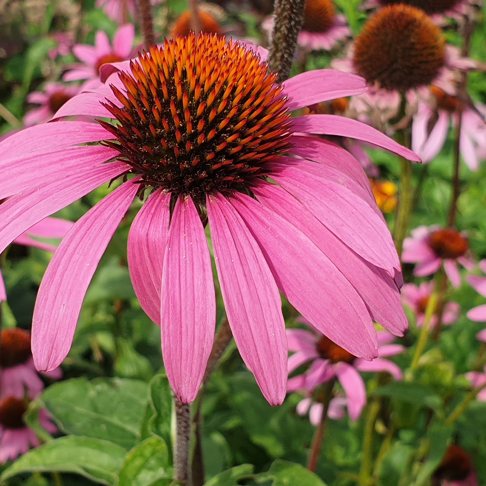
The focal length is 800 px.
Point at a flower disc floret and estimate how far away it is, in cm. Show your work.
Position in the image: (199, 117)
Endpoints: (102, 123), (288, 118)
Span in the image = √((288 - 102)² + (123 - 118)²) = 186 px
Actual span ≈ 3.8 cm
Depth = focal length × actual span / span in the image = 800 × 3.8 / 186 = 16.3 cm
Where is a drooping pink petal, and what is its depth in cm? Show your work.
Position in the image: (250, 298)
Endpoints: (218, 194), (280, 403)
Span in the image = √((280 - 218)² + (403 - 194)²) = 218 px
Actual span ≈ 3.9 cm
Depth = focal length × actual span / span in the image = 800 × 3.9 / 218 = 14.3 cm
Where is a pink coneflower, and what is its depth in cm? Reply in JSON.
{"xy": [193, 182], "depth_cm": 15.9}
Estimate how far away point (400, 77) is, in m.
0.258
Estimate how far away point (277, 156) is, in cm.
16.3
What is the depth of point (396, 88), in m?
0.259
